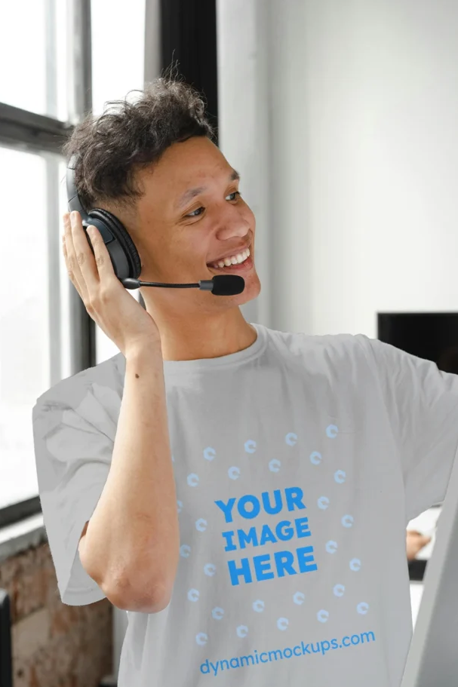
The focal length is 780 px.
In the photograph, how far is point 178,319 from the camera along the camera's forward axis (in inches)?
44.7

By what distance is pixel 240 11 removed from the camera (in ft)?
9.36

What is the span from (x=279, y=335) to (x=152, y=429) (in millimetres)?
312

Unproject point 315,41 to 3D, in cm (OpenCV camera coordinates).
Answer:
(32, -112, 288)

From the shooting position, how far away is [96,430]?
1.06m

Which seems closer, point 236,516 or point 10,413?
point 236,516

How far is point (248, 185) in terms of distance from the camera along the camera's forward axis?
2860mm

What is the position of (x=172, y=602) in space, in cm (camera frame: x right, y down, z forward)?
(-7, 33, 99)

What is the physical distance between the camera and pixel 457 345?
7.73ft

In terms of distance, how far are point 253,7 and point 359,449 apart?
7.40 feet

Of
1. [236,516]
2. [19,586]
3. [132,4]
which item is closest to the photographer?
[236,516]

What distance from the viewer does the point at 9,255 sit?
250 centimetres

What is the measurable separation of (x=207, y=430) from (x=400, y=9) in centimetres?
223

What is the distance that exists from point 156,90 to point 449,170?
173 centimetres

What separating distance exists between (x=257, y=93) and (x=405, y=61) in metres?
0.54

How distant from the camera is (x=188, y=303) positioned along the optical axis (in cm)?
112

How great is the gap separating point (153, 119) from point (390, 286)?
1808 mm

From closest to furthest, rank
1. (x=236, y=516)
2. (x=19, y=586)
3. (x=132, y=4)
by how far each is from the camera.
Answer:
(x=236, y=516) → (x=19, y=586) → (x=132, y=4)

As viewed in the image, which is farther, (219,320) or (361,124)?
(361,124)

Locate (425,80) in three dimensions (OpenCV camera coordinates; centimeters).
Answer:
(69, -92, 270)

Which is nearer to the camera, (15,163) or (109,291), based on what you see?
(109,291)

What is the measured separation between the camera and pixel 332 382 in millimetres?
1102

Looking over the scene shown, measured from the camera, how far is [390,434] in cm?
107
